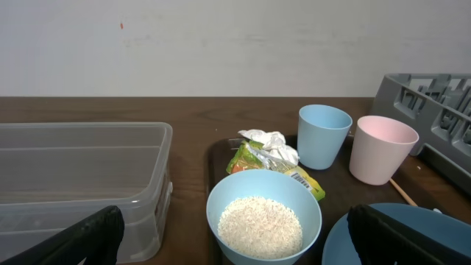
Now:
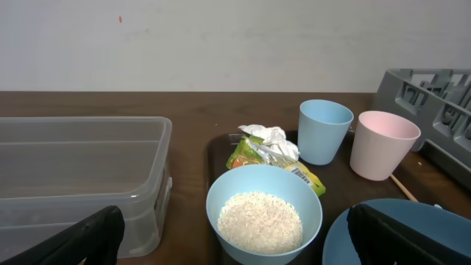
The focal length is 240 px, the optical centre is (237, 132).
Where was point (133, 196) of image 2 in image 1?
[134, 201]
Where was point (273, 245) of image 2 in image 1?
[273, 250]
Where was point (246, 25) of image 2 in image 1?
[245, 31]
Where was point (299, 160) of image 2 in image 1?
[298, 164]
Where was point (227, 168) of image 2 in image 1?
[227, 173]
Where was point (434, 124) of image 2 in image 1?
[432, 129]
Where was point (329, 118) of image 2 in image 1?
[328, 123]
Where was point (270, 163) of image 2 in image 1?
[270, 167]
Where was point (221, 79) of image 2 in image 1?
[221, 84]
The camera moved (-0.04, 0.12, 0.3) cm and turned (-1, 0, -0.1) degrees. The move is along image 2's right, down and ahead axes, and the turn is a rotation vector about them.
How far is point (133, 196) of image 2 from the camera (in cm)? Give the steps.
Same point in image 1: (134, 201)
Lens distortion: small
Corrected for the turn = (134, 201) rotated by (1, 0, 0.1) degrees = (134, 196)
Shift in x = 134 - 133 = 1 px, too small to triangulate
Estimated depth ≈ 18.9 cm
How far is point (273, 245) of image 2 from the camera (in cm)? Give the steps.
Same point in image 1: (273, 250)
Lens distortion: small
Corrected for the turn = (273, 250) rotated by (1, 0, 0.1) degrees = (272, 245)
Shift in x = 272 - 273 = -1 px, too small to triangulate
Estimated depth ≈ 24.2 cm
